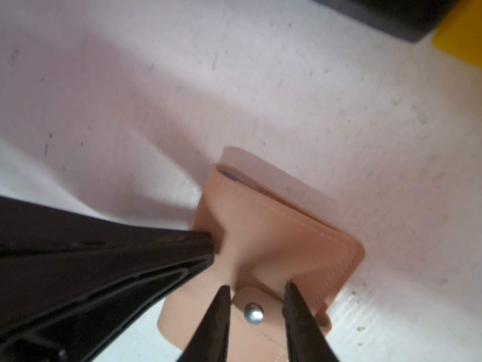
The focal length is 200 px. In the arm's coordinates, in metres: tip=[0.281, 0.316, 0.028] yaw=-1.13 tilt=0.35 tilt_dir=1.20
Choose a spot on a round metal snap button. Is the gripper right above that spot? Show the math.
Round metal snap button: pixel (254, 313)
Where the gripper would land: (263, 284)
Error right in the picture ≈ -0.003 m
Error up in the picture ≈ -0.009 m
Picture right, in the arm's axes = (cos(yaw), sin(yaw)) = (cos(-1.13), sin(-1.13)) = (0.427, -0.904)
Picture up, in the arm's axes = (-sin(yaw), cos(yaw)) = (0.904, 0.427)
Move = error right × picture right + error up × picture up = -0.003 × (0.427, -0.904) + (-0.009) × (0.904, 0.427) = (-0.009, -0.001) m
Target = tip + move = (0.281, 0.316) + (-0.009, -0.001) = (0.272, 0.315) m
Distance to move = √((-0.009)² + (-0.001)²) = 0.009 m
Lined up (within 0.02 m)? 0.009 < 0.02, so yes
